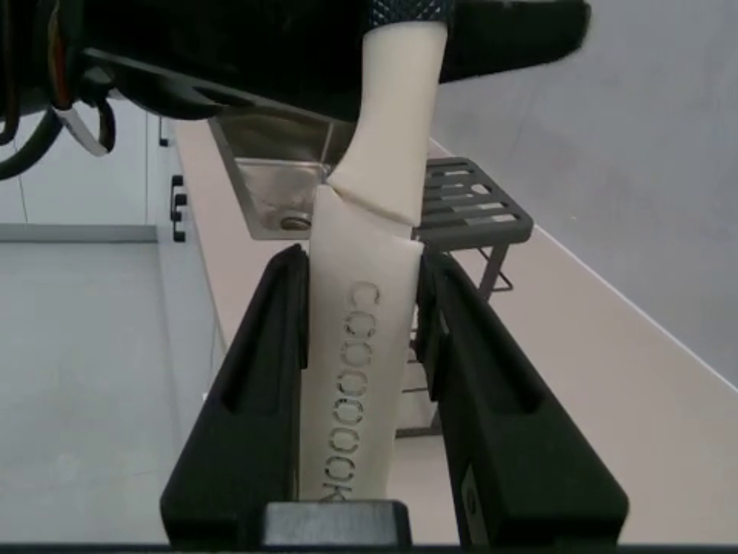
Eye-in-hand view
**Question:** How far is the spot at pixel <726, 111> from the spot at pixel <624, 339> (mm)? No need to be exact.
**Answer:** 313 mm

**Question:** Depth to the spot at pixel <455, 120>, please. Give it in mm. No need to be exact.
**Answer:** 1159 mm

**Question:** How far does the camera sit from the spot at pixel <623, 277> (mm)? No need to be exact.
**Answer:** 777 mm

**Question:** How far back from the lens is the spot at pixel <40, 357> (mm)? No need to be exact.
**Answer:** 1244 mm

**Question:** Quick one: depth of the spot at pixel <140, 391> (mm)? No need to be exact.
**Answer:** 1213 mm

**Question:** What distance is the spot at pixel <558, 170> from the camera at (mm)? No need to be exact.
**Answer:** 897 mm

